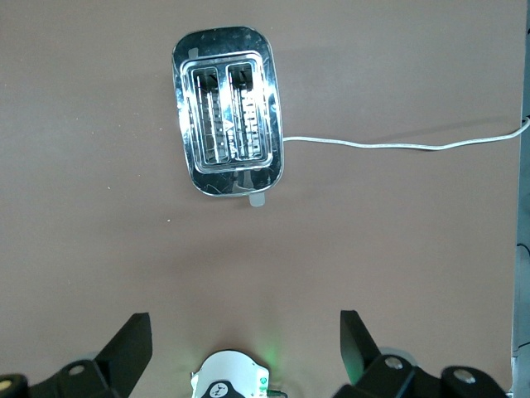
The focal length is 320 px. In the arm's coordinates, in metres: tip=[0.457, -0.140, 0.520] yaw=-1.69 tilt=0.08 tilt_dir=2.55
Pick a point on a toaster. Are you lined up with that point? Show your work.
Toaster: pixel (228, 109)
Spot straight below the gripper: (268, 182)
Offset right in the image ~ -0.053 m
Offset up in the image ~ 0.135 m
Image right, in the arm's axes = (cos(yaw), sin(yaw)) = (cos(-1.69), sin(-1.69)) = (-0.119, -0.993)
Image up, in the arm's axes = (-sin(yaw), cos(yaw)) = (0.993, -0.119)
Move = offset right * image right + offset up * image up = -0.053 * (-0.119, -0.993) + 0.135 * (0.993, -0.119) = (0.140, 0.037) m
Goal = tip + move = (0.457, -0.140) + (0.140, 0.037) = (0.597, -0.103) m
Distance to move = sqrt(0.140**2 + 0.037**2) = 0.145 m
Lined up (within 0.02 m)? 0.145 >= 0.02, so no
